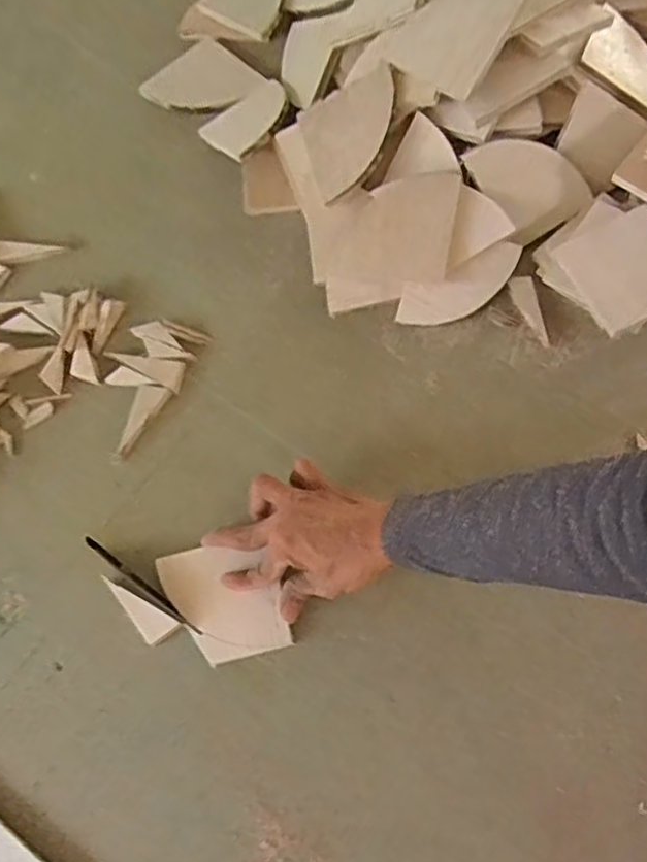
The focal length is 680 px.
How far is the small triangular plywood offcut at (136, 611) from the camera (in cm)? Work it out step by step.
Endpoints: (101, 579), (179, 629)
Actual span ≈ 7.9 cm
Span in the image = √((179 − 101)² + (629 − 579)²) = 93 px
Distance = focal length × actual span / span in the image = 680 × 7.9 / 93 = 57.8 cm
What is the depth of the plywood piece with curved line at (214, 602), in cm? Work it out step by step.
Endpoints: (206, 547), (240, 660)
Actual span ≈ 9.8 cm
Span in the image = √((240 − 206)² + (660 − 547)²) = 118 px
Distance = focal length × actual span / span in the image = 680 × 9.8 / 118 = 56.5 cm
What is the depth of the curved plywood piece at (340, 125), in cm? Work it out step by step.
Endpoints: (385, 64), (325, 204)
Actual span ≈ 14.2 cm
Span in the image = √((385 − 325)² + (204 − 64)²) = 152 px
Distance = focal length × actual span / span in the image = 680 × 14.2 / 152 = 63.5 cm
